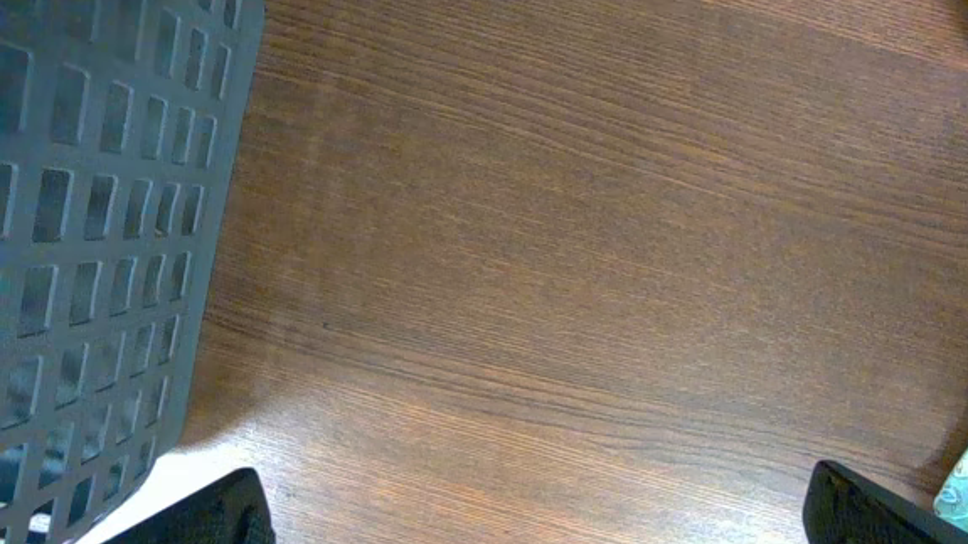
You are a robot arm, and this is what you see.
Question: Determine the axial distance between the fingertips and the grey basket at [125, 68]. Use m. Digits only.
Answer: 0.169

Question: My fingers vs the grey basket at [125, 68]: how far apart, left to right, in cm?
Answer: 17.0 to the left

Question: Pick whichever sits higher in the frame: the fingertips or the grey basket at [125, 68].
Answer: the grey basket at [125, 68]

